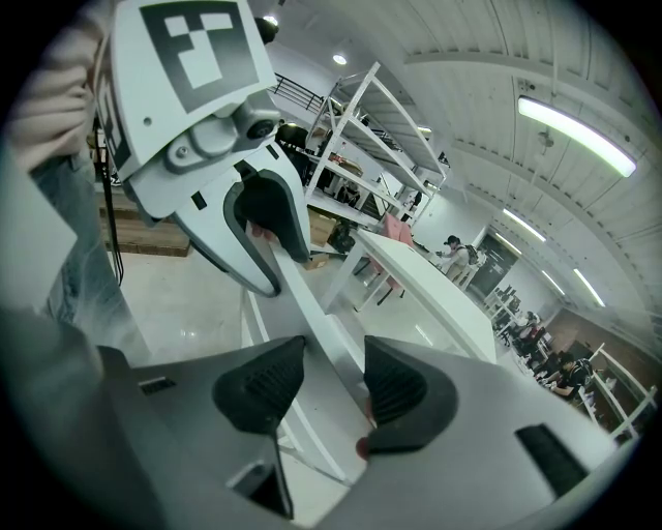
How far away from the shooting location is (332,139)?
3.530ft

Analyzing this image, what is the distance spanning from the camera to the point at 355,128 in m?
1.250

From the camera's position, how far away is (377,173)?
430.9 centimetres

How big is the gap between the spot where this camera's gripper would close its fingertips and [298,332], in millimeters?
26

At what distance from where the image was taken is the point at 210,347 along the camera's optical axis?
0.660 meters

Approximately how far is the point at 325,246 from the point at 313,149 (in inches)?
42.98

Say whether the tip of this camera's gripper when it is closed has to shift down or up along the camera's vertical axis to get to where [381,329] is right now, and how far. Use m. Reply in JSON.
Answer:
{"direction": "down", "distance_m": 0.645}

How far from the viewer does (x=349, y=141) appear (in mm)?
1706

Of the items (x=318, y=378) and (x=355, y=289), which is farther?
(x=355, y=289)

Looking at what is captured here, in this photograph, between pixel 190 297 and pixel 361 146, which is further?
pixel 361 146

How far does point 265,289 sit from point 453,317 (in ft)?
2.033

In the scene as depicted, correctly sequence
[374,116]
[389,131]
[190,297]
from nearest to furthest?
[190,297] < [374,116] < [389,131]

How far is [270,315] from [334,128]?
1480 millimetres

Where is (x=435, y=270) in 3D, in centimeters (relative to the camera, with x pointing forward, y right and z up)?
(95.0, 70.5, -8.1)

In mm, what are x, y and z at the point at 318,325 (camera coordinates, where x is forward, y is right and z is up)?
(112, -11, -50)

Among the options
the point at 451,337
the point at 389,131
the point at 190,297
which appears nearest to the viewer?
the point at 451,337

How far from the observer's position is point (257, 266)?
11.6 cm

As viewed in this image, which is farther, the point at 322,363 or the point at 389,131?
the point at 389,131

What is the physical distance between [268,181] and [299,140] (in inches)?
60.00

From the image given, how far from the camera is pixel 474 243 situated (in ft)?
13.827

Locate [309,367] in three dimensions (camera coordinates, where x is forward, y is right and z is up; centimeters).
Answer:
(11.0, -1.8, -8.8)

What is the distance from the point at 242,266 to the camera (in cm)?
10.7

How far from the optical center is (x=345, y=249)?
1967 mm

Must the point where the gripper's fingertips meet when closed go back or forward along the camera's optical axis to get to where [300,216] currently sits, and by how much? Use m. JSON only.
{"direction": "forward", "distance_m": 0.037}

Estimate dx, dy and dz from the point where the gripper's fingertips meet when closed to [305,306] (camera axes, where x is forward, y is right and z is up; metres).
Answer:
(0.013, -0.014, 0.015)

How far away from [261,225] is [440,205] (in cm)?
681.9

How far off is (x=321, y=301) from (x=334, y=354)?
998 mm
